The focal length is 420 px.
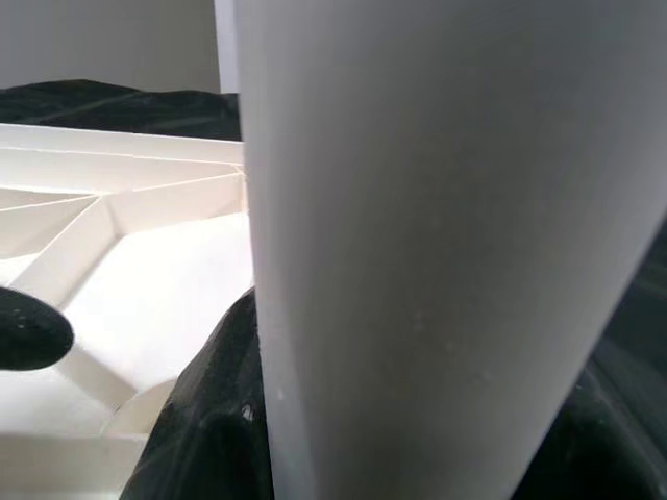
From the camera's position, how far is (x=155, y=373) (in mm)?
186

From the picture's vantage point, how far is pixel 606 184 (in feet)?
0.152

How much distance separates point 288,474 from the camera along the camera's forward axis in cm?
6.2

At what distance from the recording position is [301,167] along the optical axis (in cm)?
5.0

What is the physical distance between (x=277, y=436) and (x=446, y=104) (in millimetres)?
50

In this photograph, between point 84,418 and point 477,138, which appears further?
point 84,418

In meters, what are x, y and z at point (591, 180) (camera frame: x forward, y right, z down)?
(0.046, 0.028, -0.007)

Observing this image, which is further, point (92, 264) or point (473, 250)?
point (92, 264)

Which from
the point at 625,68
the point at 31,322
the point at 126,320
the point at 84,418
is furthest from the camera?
the point at 126,320

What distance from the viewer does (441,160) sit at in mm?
45

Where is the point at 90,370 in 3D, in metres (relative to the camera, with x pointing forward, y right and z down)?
(0.185, -0.107, 0.056)

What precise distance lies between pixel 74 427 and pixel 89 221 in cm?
14.7

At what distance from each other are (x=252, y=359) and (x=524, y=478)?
0.044m

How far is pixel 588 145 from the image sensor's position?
4.4cm

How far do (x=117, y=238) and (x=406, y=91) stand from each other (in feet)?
0.949

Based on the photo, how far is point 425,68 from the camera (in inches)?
1.64

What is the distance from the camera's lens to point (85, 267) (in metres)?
0.254

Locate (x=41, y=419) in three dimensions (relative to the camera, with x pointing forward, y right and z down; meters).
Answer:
(0.159, -0.111, 0.067)

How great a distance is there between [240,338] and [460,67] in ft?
0.159

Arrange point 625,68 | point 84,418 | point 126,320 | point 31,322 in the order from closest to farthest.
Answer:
1. point 625,68
2. point 31,322
3. point 84,418
4. point 126,320

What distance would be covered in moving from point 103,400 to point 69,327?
7.9 centimetres

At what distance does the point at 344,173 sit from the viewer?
0.048 meters

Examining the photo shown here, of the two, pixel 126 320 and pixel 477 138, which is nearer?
pixel 477 138
